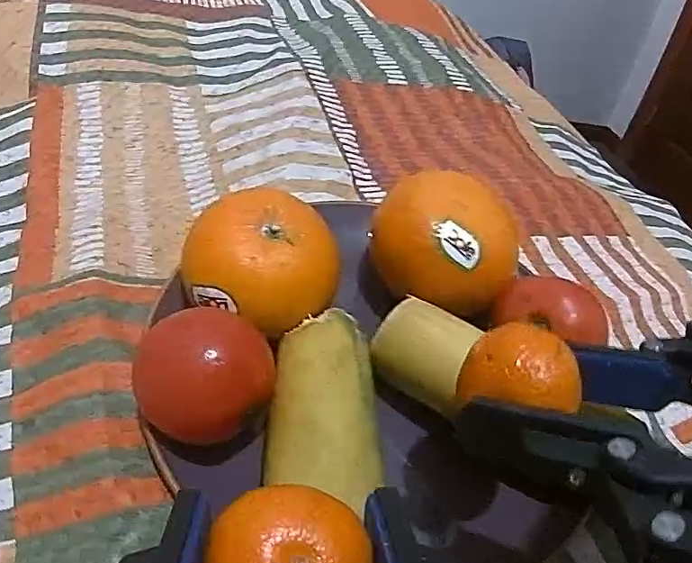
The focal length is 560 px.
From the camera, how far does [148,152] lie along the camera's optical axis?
0.326 meters

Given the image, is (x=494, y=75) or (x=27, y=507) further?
(x=494, y=75)

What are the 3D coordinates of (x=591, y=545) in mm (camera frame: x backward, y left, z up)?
(-182, -98, -97)

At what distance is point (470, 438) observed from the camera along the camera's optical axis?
14.3 cm

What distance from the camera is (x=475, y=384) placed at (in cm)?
15.1

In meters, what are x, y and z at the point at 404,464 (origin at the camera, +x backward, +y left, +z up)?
(-0.198, -0.023, -0.068)

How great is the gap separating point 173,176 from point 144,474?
198 millimetres

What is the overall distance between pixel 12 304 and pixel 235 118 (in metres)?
0.195

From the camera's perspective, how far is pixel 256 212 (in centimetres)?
21.0

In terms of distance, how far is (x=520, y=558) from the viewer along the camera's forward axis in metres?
0.170

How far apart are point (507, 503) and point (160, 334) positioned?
140 millimetres

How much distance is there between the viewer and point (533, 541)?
0.175 meters

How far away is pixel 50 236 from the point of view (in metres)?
0.254

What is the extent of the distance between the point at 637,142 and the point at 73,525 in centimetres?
233.4

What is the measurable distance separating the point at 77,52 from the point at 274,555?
0.387 metres

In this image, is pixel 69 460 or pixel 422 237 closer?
pixel 69 460

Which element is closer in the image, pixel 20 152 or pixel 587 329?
pixel 587 329

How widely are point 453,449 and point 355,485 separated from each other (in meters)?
0.075

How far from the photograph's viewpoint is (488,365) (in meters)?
0.150

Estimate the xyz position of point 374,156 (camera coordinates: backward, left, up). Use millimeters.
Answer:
(-357, -20, 82)

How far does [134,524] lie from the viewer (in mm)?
158

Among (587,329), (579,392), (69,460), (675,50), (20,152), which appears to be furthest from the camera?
(675,50)

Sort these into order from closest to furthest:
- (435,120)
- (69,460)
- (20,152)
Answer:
(69,460)
(20,152)
(435,120)
